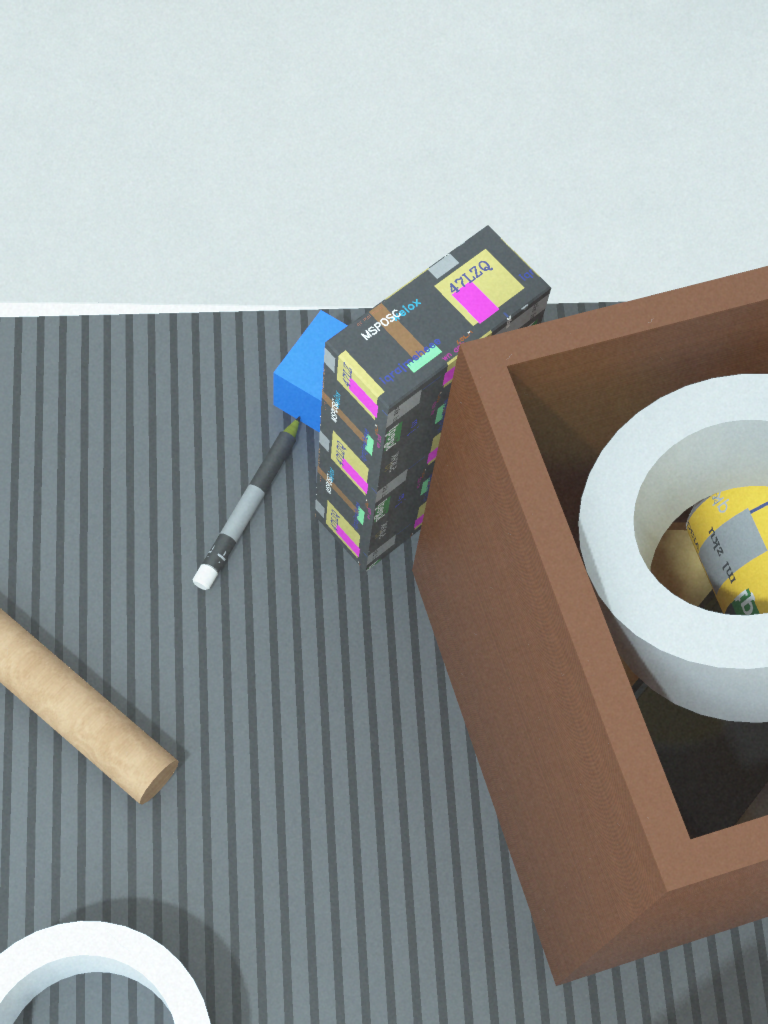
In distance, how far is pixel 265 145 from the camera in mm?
1836

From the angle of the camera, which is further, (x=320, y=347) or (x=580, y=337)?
(x=320, y=347)

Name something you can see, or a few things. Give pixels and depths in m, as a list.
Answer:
- pen (246,507): 0.784 m

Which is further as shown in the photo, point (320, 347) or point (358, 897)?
point (320, 347)

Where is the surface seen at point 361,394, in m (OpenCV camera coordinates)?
(-0.009, -0.045, 0.641)

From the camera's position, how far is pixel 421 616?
0.777 metres

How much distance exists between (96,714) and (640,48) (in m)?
1.416

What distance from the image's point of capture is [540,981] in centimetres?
71.5

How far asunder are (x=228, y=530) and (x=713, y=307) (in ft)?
0.908

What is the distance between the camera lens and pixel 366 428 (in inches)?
25.99

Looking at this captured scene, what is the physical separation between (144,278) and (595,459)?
114.4 cm

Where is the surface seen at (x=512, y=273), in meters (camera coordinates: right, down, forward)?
(0.051, -0.094, 0.654)

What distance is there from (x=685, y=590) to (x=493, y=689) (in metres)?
0.100

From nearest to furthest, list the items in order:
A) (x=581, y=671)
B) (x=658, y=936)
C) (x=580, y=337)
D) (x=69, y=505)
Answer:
(x=581, y=671) → (x=580, y=337) → (x=658, y=936) → (x=69, y=505)

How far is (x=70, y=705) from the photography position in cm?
72.4

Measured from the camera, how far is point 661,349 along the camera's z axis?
24.05 inches

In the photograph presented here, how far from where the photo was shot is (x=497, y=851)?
2.414 ft

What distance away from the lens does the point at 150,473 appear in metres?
0.798
